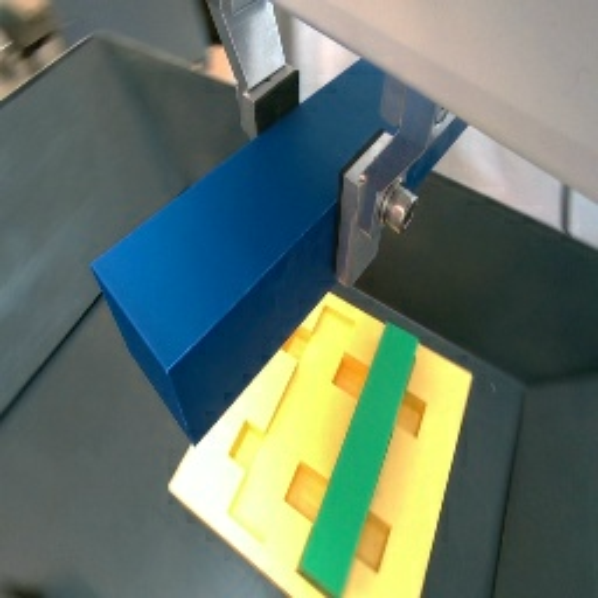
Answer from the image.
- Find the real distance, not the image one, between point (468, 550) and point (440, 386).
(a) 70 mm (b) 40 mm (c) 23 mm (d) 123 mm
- (d) 123 mm
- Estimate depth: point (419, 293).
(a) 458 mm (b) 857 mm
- (a) 458 mm
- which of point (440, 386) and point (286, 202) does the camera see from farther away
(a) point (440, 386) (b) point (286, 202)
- (a) point (440, 386)
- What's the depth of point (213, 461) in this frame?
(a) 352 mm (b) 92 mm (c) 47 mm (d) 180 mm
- (a) 352 mm
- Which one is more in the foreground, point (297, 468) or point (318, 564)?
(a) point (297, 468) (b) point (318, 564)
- (b) point (318, 564)
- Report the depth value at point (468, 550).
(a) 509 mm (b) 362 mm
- (b) 362 mm
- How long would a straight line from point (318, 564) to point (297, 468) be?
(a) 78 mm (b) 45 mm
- (a) 78 mm
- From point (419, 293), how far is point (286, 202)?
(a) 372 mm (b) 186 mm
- (a) 372 mm
